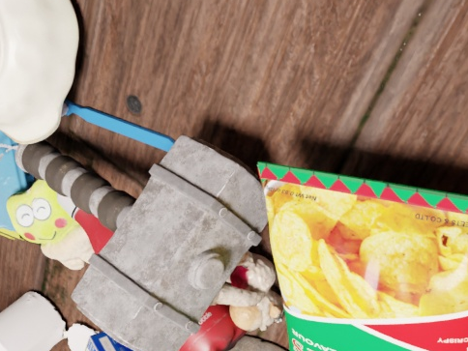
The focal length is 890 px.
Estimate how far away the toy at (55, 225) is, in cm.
97.0
